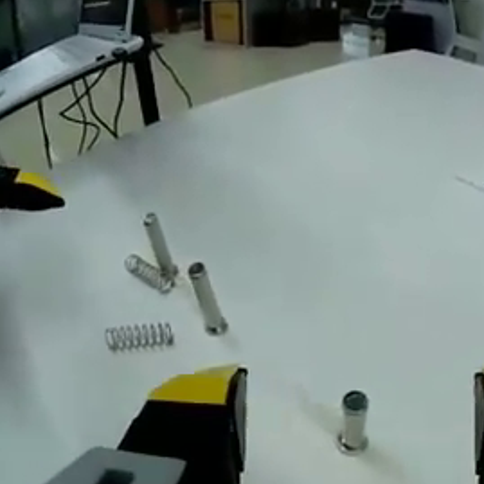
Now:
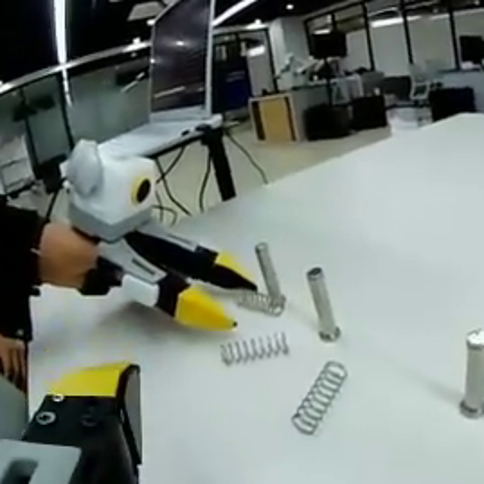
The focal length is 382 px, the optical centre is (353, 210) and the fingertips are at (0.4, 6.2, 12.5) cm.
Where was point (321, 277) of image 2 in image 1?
[203, 275]
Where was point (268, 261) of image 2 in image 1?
[160, 234]
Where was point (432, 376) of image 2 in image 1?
[314, 395]
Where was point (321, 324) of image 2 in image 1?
[206, 318]
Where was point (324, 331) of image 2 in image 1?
[210, 324]
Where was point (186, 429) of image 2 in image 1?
[65, 425]
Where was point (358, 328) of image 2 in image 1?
[247, 321]
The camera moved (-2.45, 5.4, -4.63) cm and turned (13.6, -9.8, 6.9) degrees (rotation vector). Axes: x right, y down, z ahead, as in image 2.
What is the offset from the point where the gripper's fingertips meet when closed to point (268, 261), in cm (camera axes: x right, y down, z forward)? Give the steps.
Match in image 1: (160, 234)
Lens distortion: noticeable, but triangulation still works here
With the camera's turn undone = (160, 234) rotated by (-13.6, 9.8, -6.9) degrees = (239, 343)
Parallax in y = 343 − 261 = 82 px
Pixels from centre = 343 − 210 = 133 px
Depth = (focal length × move down − pixels from centre × move ahead) / parallax = (382 × 5.4 − 133 × (-4.63)) / 82 = (2062.8 − (-615.79)) / 82 = 2678.59 / 82 = 32.7 cm
Right of the camera ≈ -7.4 cm
Down from the camera ≈ 4.5 cm
Offset = (right, down, depth) − fingertips = (-7.4, 4.5, 32.7) − (0.4, 6.2, 12.5) = (-7.8, -1.7, 20.2) cm
Between the fingers? no
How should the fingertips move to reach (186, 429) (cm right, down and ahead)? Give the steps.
Match in image 1: (65, 425)
Lens distortion: too large to triangulate
Depth ≈ 20.2 cm
Right of the camera ≈ -10.9 cm
Down from the camera ≈ 14.3 cm
Offset = (right, down, depth) − fingertips = (-10.9, 14.3, 20.2) − (0.4, 6.2, 12.5) = (-11.3, 8.1, 7.7) cm
Between the fingers? no
